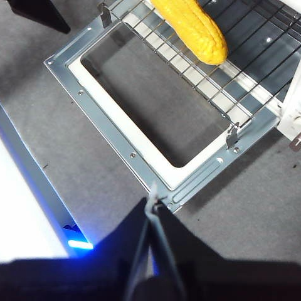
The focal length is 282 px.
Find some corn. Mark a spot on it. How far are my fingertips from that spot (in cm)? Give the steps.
Where the fingertips would meet: pixel (151, 204), depth ~ 13.4 cm
Corn: pixel (192, 25), depth ~ 29.5 cm
Forward = object depth - fingertip depth = 29.5 - 13.4 = 16.1 cm
Right of the fingertips ~ 4.2 cm
Down from the fingertips ~ -15.4 cm
Total distance = sqrt(forward**2 + right**2 + down**2) = sqrt(16.1**2 + 4.2**2 + (-15.4)**2) = 22.7 cm
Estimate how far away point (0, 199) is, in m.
0.421
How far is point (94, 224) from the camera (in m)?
0.376
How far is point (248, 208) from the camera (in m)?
0.336
